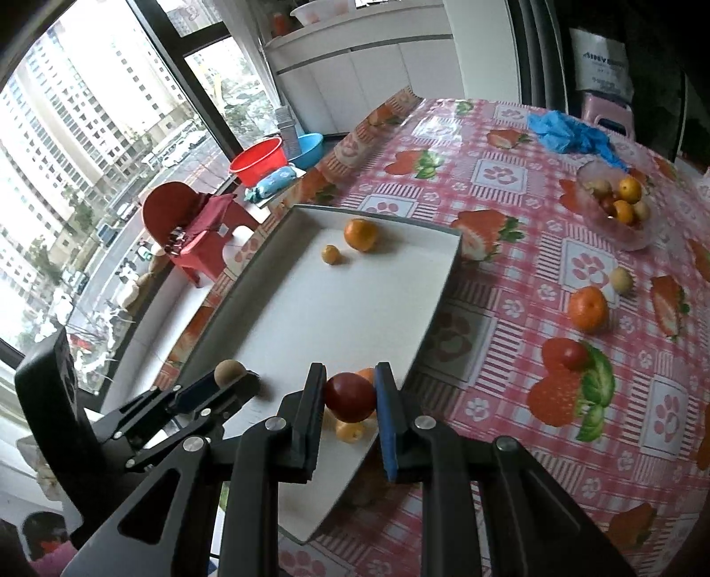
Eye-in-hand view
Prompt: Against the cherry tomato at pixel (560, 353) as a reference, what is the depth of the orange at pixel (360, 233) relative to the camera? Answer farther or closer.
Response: Farther.

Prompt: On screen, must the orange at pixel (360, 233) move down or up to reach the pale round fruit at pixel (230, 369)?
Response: Down.

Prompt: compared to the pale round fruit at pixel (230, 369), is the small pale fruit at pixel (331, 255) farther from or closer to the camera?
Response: Farther.

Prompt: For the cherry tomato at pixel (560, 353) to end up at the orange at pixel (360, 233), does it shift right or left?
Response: Left.

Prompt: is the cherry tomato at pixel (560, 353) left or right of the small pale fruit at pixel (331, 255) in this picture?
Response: Right.

